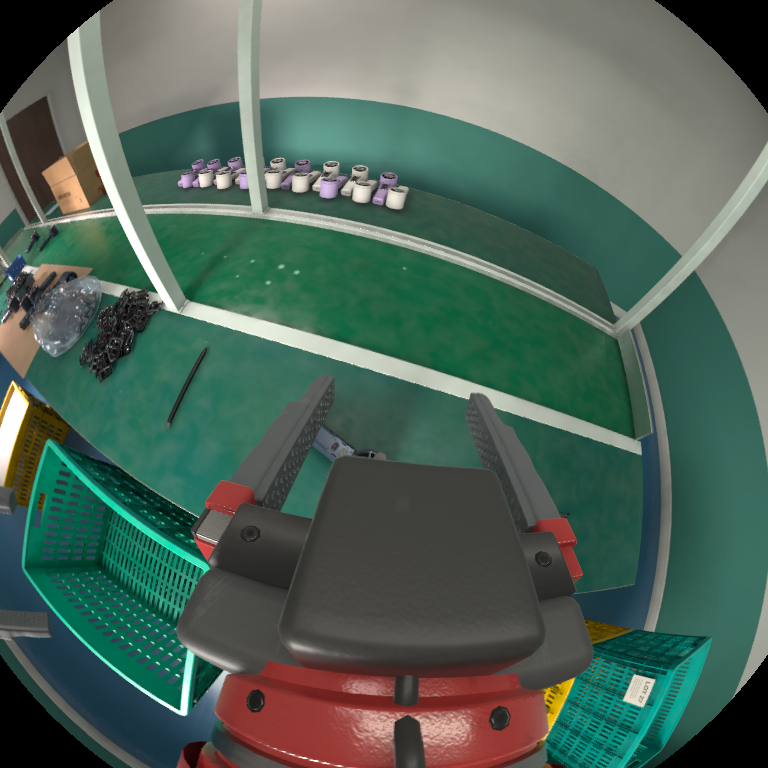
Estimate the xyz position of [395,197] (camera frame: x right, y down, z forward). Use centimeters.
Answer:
(3.5, -57.2, 73.9)

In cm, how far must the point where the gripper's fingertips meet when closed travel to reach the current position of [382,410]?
32.2

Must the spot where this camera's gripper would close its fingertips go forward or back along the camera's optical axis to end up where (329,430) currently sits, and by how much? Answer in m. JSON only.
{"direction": "forward", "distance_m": 0.257}

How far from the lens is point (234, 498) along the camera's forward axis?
0.069m

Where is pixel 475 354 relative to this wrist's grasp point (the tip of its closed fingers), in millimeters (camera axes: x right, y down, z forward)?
(184, -70, 410)

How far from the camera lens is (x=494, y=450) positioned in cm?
11.3

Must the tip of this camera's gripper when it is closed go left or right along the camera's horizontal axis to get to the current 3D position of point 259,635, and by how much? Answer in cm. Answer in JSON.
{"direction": "left", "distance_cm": 3.1}

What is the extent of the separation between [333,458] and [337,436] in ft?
0.115

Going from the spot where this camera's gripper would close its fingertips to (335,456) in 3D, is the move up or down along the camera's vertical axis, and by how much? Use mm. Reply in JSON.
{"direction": "down", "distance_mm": 101}

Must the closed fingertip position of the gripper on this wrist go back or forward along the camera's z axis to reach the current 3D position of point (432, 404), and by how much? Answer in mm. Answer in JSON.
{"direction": "forward", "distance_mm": 338}

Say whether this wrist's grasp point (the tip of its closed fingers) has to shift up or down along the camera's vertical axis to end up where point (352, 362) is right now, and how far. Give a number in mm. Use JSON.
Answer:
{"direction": "up", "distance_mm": 48}

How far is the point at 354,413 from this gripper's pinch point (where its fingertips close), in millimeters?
318

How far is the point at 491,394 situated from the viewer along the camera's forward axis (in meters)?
0.535

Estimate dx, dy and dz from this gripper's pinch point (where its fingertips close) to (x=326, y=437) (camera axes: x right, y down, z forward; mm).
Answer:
(-98, 73, 250)

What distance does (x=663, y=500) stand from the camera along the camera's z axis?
49.04 inches

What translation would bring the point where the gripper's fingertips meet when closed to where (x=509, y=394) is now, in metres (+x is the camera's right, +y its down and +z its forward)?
(0.250, 0.014, 0.380)

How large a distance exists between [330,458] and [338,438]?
0.108 feet

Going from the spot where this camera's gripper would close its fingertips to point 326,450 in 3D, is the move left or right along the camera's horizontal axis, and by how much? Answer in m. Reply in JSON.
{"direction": "left", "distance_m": 0.096}

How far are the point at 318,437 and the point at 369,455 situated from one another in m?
0.086

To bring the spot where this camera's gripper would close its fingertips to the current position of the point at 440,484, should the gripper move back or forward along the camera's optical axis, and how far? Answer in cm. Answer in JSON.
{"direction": "back", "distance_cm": 12.4}
